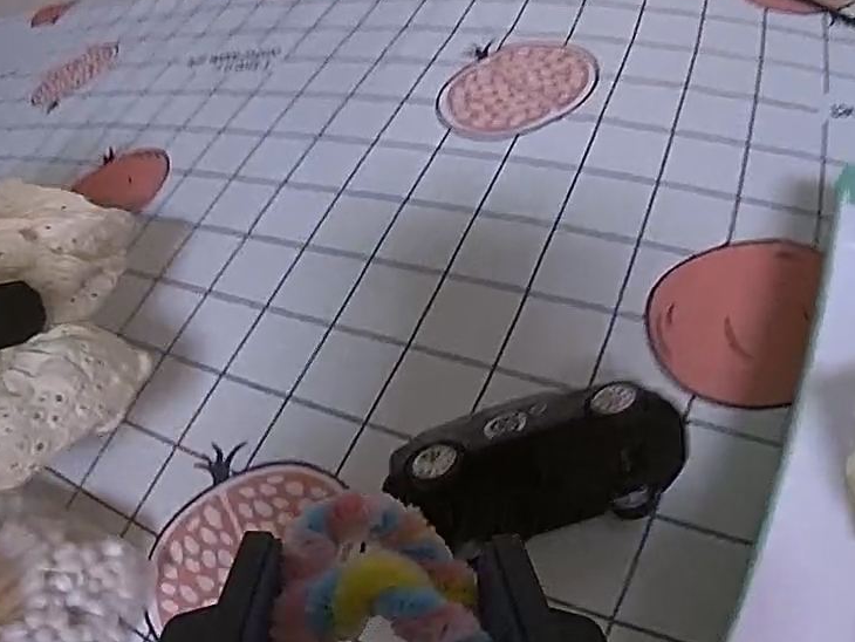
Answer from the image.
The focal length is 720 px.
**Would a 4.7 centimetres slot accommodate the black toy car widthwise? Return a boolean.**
true

